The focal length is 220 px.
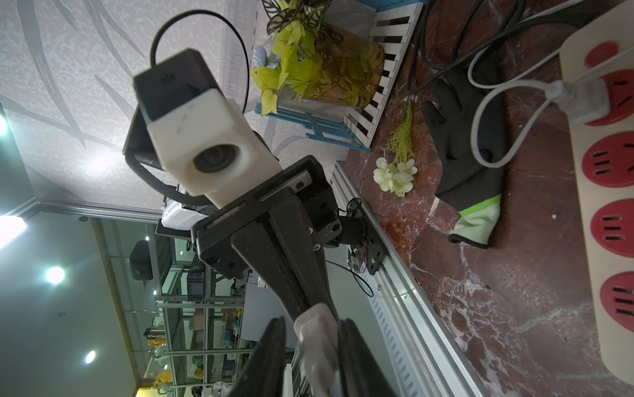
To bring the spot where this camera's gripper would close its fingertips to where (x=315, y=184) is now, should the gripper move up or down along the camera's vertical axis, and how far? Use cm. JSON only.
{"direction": "up", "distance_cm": 6.1}

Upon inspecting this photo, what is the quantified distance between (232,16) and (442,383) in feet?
2.617

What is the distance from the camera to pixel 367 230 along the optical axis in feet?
1.698

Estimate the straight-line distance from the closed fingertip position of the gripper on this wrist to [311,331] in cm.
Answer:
0.5

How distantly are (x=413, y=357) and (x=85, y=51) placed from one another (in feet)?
3.100

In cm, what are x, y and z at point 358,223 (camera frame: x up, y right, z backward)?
(-5.2, 11.5, -52.3)

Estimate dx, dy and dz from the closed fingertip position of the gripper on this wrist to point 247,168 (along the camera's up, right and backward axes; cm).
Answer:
(6.4, -2.9, -0.8)

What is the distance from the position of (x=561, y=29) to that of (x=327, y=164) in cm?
60.6

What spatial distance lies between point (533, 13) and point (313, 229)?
0.343 meters

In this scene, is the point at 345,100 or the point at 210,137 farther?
the point at 345,100

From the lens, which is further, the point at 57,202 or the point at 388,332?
the point at 57,202

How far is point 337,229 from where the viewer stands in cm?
18.7

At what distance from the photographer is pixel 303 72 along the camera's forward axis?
493mm

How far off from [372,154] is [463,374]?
0.417m

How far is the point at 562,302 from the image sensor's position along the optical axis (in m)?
0.197

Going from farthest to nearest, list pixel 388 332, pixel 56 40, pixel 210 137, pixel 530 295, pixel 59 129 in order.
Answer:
pixel 59 129, pixel 56 40, pixel 388 332, pixel 530 295, pixel 210 137

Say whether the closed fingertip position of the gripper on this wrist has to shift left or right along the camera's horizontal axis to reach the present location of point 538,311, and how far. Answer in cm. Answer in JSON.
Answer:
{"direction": "right", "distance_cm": 21.8}

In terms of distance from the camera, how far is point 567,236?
19.9 cm

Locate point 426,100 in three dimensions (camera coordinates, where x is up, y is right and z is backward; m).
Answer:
(0.164, 0.208, -0.396)

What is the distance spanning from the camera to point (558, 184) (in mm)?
209

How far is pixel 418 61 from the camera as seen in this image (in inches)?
16.95

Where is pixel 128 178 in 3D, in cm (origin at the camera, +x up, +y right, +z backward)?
(6.3, -58.3, -71.9)

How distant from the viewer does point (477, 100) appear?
0.283m

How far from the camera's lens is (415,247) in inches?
14.86

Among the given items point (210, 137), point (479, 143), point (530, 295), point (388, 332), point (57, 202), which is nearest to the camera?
point (210, 137)

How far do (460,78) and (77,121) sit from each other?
91.7cm

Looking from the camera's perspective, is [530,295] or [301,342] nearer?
[301,342]
